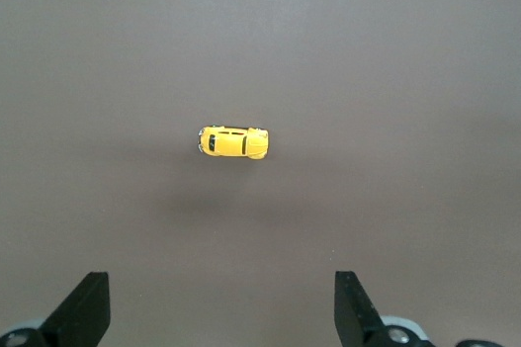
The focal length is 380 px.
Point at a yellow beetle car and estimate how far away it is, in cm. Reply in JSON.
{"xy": [218, 140], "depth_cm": 58.6}
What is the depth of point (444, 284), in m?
0.67
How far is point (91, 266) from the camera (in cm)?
65.8
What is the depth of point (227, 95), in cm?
60.7
